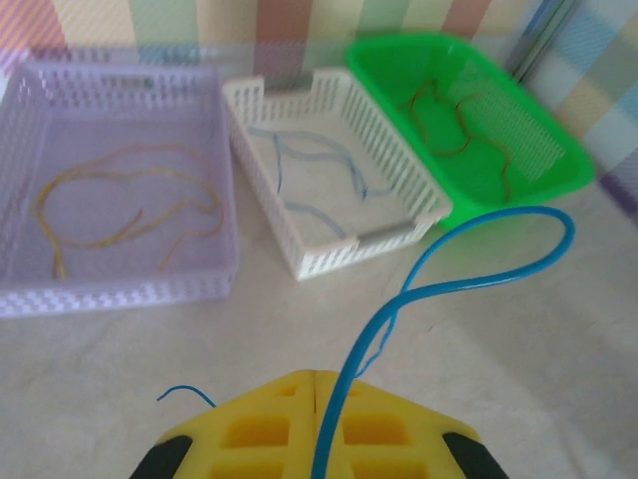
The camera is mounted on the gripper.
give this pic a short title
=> sorting cables into baskets
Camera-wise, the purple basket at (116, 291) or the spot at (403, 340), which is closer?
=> purple basket at (116, 291)
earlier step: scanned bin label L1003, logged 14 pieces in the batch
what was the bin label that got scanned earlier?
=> the scanned bin label was L1003.
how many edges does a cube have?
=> twelve edges
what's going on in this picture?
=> a yellow gripper is holding a blue cable above a pale surface, with purple, white and green baskets holding more cables or strings behind it.
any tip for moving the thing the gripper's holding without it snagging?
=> lift it high and move slowly
